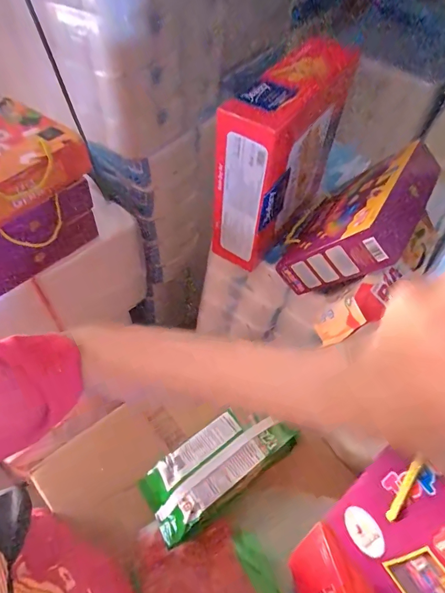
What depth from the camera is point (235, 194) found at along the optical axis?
569 millimetres

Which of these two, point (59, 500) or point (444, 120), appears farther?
point (444, 120)

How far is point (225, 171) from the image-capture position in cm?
53.9

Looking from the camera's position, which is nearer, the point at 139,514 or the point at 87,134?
the point at 139,514

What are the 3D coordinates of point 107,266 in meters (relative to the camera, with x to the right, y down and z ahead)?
(-0.253, -0.066, 0.833)

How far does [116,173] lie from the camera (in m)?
0.832

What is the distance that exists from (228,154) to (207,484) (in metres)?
0.464

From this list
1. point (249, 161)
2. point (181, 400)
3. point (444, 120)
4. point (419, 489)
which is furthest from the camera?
point (444, 120)

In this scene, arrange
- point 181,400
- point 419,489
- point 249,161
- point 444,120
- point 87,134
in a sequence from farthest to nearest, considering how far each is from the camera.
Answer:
point 444,120 → point 87,134 → point 181,400 → point 249,161 → point 419,489

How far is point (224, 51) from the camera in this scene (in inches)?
32.20

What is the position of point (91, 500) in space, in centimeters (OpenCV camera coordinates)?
(-20.7, 32.3, 59.5)

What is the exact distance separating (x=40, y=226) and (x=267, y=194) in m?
0.358

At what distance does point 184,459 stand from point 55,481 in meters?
0.224

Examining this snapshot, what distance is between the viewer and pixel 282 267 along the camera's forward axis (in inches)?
24.45

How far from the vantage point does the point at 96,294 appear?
2.889 feet

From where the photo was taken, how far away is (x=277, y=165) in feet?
1.794

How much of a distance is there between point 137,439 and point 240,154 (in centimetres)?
49.7

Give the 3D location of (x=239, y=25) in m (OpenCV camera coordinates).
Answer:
(0.036, -0.575, 0.807)

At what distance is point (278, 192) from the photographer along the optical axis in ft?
1.931

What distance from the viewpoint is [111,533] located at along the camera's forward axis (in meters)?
0.564

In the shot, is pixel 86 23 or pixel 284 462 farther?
pixel 86 23

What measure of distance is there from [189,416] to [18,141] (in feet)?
1.711

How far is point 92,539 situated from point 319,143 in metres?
0.713
